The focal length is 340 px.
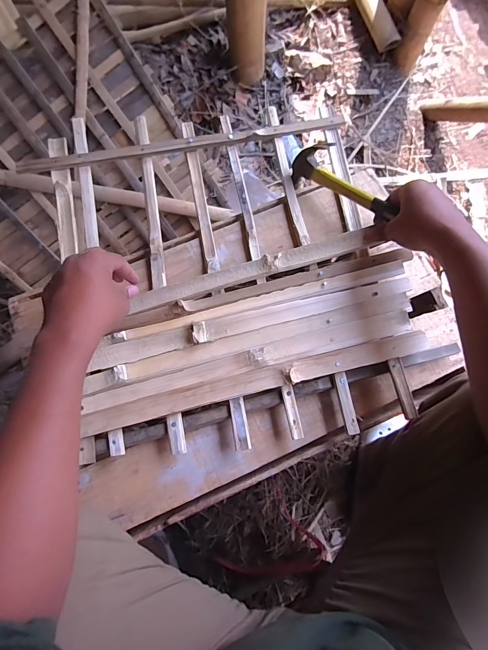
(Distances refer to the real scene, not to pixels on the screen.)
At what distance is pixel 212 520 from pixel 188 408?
0.417 metres

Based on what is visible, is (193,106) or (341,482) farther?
(193,106)

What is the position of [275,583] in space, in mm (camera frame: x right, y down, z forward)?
(66, 546, 719)

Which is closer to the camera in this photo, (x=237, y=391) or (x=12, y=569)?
(x=12, y=569)

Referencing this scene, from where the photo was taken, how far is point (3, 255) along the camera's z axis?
2.410ft

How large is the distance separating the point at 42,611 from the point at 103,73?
0.813 meters

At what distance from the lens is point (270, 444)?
450 mm

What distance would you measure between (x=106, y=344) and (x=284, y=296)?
247 mm

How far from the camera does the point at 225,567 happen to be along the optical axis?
0.691 m

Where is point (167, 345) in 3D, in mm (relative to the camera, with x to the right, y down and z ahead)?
(-101, 28, 450)

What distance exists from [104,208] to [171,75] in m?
0.458

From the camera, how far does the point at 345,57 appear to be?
1.010m

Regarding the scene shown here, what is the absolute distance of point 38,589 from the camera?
277 mm

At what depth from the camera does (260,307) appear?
1.526 feet

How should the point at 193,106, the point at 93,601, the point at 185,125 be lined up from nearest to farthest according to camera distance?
the point at 93,601
the point at 185,125
the point at 193,106

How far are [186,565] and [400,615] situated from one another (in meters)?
0.465

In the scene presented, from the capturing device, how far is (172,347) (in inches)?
17.68

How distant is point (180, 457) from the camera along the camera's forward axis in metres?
0.446

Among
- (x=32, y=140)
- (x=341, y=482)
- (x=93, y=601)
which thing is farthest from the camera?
(x=341, y=482)

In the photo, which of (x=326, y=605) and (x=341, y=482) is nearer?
(x=326, y=605)

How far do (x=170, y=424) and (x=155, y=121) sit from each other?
24.43 inches

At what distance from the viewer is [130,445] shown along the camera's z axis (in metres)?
0.432

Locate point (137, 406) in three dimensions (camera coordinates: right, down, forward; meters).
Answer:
(-0.134, 0.103, 0.428)
